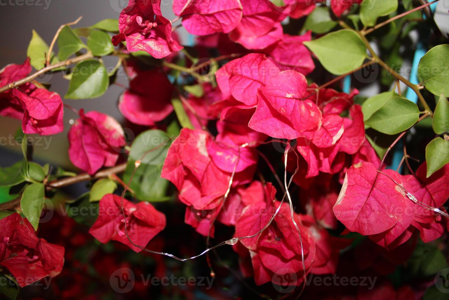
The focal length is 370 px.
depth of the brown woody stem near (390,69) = 21.9 cm.
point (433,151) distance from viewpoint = 19.4 cm.
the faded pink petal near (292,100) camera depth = 20.0 cm.
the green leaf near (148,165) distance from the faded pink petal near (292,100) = 11.5 cm.
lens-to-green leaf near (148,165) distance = 26.1 cm.
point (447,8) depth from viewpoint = 24.0 cm.
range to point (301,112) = 20.0 cm.
